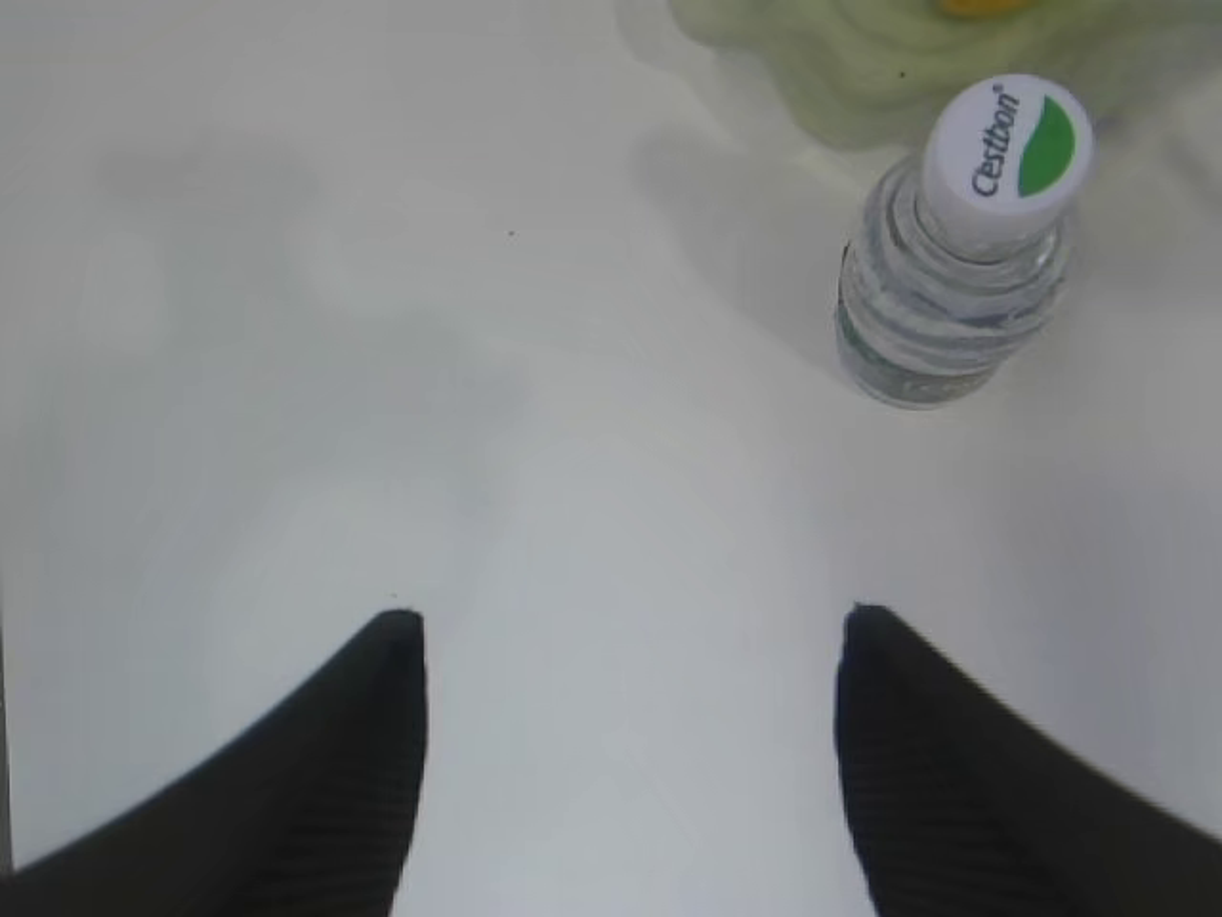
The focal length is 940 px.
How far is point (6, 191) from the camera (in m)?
0.465
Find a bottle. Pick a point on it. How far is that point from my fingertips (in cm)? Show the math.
Where the fingertips would meet: at (629, 675), depth ≈ 12.0 cm
Bottle: at (961, 249), depth ≈ 21.0 cm
Ahead = object depth - fingertip depth = 21.0 - 12.0 = 9.0 cm
Right of the fingertips ≈ 7.6 cm
Down from the fingertips ≈ -7.1 cm
Straight-line distance = sqrt(ahead^2 + right^2 + down^2) = sqrt(9.0^2 + 7.6^2 + (-7.1)^2) = 13.8 cm
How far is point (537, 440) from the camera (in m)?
0.392
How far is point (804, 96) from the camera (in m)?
0.385
